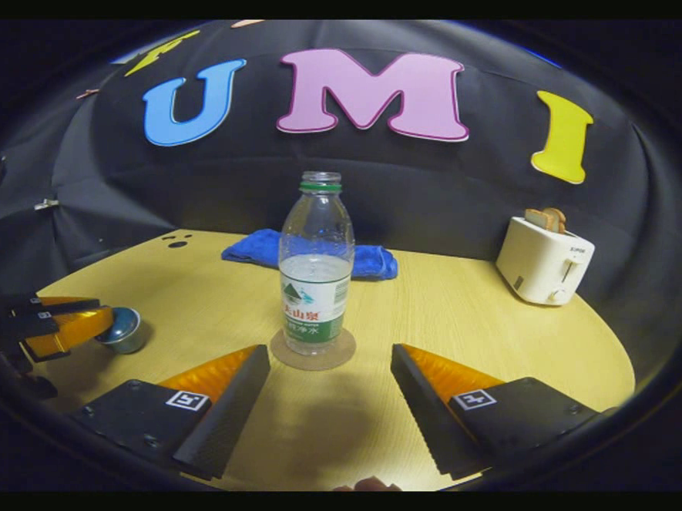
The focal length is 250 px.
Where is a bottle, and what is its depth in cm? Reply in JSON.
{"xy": [317, 247], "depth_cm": 17.5}
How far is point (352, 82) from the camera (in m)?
0.336
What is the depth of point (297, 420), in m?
0.154
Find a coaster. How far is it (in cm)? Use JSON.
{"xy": [317, 362], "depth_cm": 21.7}
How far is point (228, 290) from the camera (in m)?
0.343
